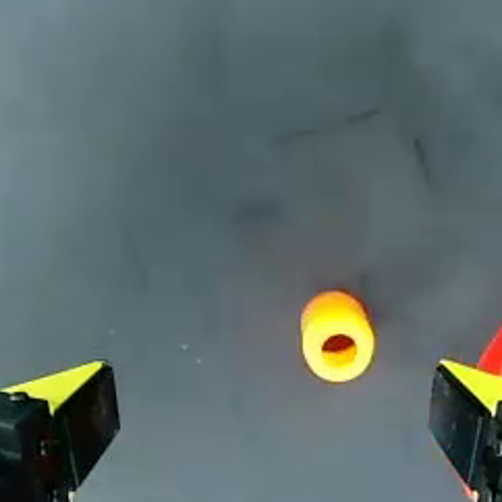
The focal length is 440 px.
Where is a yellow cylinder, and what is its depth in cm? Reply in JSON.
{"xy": [335, 322], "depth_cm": 16.2}
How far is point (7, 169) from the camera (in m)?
0.23
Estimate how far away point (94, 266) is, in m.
0.23
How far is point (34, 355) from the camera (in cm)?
22.8
